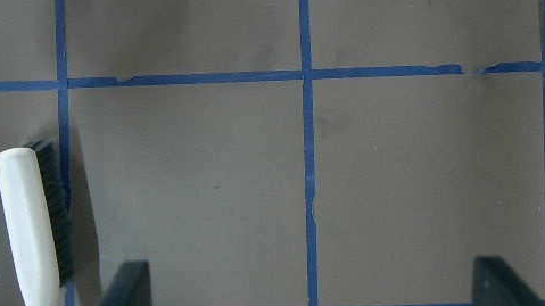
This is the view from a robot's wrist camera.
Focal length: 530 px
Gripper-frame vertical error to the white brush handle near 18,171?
It's 53 mm down in the gripper's frame.
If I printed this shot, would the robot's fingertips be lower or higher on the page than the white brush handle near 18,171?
In the shot, the robot's fingertips appear lower than the white brush handle near 18,171.
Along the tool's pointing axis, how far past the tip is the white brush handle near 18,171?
It's 311 mm.
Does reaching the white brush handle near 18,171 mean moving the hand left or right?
Left.
